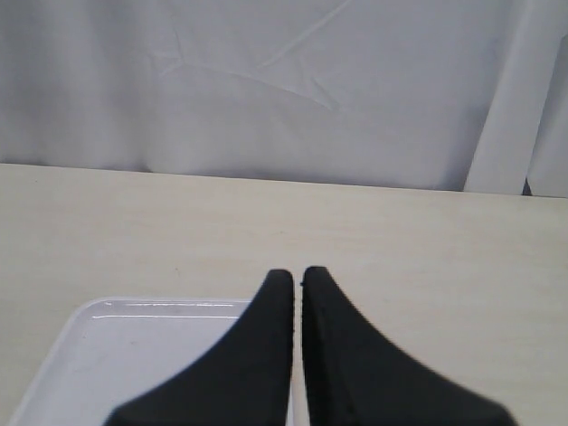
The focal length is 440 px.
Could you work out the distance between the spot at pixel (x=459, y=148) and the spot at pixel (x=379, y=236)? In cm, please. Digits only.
20.5
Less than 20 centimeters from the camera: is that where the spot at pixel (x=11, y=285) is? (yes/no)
No
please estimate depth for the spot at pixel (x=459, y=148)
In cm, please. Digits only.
65.8
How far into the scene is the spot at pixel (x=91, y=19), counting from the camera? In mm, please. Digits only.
581
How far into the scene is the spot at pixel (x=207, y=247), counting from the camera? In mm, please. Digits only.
532
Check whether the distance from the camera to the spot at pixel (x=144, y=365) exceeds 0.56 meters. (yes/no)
No
